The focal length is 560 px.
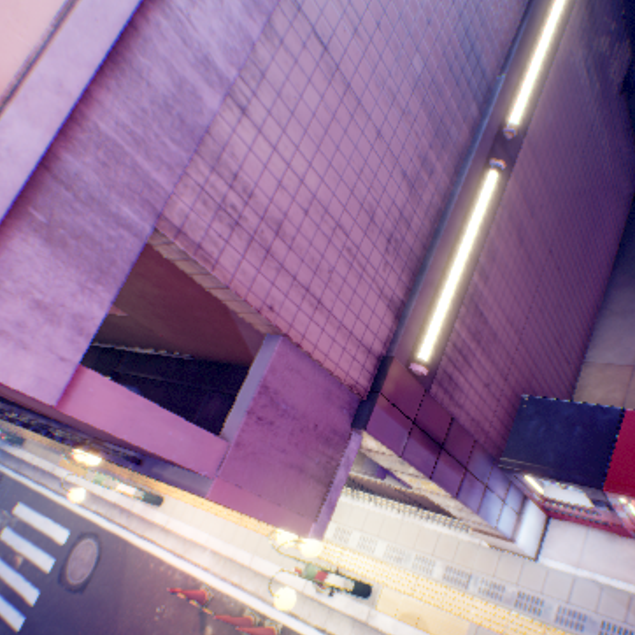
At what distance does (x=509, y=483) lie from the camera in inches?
248

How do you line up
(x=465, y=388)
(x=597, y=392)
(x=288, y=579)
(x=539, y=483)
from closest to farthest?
(x=465, y=388) → (x=539, y=483) → (x=597, y=392) → (x=288, y=579)

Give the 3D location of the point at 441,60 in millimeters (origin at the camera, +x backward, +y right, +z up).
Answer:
(-5019, 1061, 2060)

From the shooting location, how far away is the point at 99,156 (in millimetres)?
2934

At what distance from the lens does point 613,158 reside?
840cm

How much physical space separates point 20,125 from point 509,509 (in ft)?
19.7

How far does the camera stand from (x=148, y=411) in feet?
10.4

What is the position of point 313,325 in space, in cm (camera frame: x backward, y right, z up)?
(-401, -1, -9)

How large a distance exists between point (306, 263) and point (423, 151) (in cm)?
167

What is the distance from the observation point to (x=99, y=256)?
2.92 metres

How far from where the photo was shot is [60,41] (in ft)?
9.02

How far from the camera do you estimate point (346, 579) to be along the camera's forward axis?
27.7 feet

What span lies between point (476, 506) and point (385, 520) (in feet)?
10.7

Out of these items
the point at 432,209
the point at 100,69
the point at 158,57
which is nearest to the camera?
the point at 100,69

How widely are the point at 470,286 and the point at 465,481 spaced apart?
6.51ft

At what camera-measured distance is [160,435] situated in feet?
10.6

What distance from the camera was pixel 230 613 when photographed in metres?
9.69

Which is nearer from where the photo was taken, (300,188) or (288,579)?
(300,188)

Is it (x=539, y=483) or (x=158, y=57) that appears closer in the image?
(x=158, y=57)

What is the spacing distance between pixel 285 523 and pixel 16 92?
2879 millimetres

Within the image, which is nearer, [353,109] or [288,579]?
[353,109]

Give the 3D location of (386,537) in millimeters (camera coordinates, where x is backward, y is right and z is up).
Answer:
(-8440, 1121, -3543)

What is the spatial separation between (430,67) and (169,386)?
13.2 feet
